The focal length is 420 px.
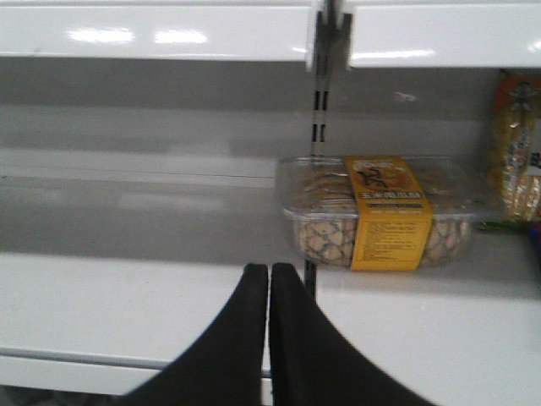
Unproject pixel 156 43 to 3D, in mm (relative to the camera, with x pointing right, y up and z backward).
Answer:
(-64, 82, -234)

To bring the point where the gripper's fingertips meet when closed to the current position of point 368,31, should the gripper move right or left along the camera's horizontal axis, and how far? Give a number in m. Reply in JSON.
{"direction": "right", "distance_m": 0.046}

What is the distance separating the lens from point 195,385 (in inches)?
2.47

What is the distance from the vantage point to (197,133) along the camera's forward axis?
2.127 feet

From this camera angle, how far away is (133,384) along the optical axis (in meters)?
0.38

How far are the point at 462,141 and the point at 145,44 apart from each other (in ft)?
1.61

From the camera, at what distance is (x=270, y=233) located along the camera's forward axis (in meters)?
0.56

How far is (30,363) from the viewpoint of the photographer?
390 millimetres

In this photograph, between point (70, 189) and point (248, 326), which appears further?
point (70, 189)

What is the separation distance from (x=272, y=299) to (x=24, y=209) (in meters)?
0.66

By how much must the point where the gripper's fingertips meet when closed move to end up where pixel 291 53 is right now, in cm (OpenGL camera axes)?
(1.1, 10.3, -10.5)

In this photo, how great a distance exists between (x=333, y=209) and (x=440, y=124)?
9.90 inches

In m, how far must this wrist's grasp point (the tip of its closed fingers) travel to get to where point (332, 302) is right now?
0.34

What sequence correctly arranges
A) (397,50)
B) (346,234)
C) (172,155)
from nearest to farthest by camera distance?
(397,50) → (346,234) → (172,155)

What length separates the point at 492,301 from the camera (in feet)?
1.43

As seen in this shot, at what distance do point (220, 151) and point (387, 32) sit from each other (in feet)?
1.58

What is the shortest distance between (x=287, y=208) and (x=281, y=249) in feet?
0.33

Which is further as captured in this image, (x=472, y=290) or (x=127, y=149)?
(x=127, y=149)

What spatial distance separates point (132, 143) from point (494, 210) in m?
0.52

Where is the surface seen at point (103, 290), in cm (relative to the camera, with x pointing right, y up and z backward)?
(-18.7, -11.3, -46.9)

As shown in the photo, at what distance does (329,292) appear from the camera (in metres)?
0.46

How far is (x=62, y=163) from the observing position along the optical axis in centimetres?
71.3

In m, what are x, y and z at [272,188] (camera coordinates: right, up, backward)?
(0.002, 0.003, -0.673)

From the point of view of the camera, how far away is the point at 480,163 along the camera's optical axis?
1.901 ft

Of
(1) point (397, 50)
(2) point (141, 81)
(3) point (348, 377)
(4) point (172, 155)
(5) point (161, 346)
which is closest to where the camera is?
(3) point (348, 377)

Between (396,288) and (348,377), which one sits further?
(396,288)

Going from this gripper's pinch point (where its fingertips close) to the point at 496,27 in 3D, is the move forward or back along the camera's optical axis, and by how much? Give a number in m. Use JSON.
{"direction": "forward", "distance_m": 0.071}
